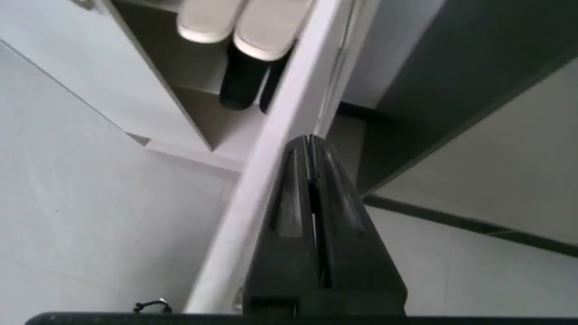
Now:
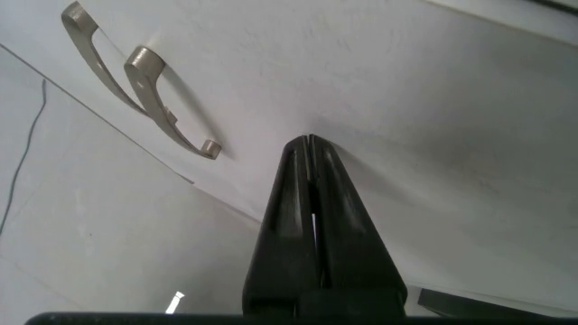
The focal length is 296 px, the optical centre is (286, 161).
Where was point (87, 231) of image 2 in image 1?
[45, 217]
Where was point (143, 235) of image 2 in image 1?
[102, 208]
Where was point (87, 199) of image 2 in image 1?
[39, 188]
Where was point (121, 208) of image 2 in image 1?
[76, 189]
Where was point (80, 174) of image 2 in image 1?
[27, 168]
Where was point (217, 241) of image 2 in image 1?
[172, 198]
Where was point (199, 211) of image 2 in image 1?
[151, 177]
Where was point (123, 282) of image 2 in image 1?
[91, 252]
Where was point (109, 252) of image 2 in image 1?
[72, 229]
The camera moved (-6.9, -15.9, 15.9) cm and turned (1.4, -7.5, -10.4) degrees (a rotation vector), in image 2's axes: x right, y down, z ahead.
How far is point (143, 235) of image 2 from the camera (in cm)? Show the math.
Same point in image 1: (102, 208)
Lens distortion: small
With the camera's turn undone = (102, 208) rotated by (-1.4, 7.5, 10.4) degrees = (146, 183)
Shift in y = 183 - 235 = -52 px
Pixels from centre = 183 - 161 = 22 px
Depth = (focal length * move down - pixels from centre * move ahead) / shift = (296 * (-15.9) - 22 * 15.9) / (-52) = (-4706.4 - 349.8) / (-52) = -5056.2 / (-52) = 97.2 cm
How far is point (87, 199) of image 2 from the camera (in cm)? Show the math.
Same point in image 1: (39, 188)
Lens distortion: small
With the camera's turn undone = (39, 188) rotated by (-1.4, 7.5, 10.4) degrees = (97, 155)
Shift in y = 155 - 199 = -44 px
Pixels from centre = 155 - 161 = -6 px
Depth = (focal length * move down - pixels from centre * move ahead) / shift = (296 * (-15.9) - (-6) * 15.9) / (-44) = (-4706.4 - (-95.4)) / (-44) = -4611 / (-44) = 104.8 cm
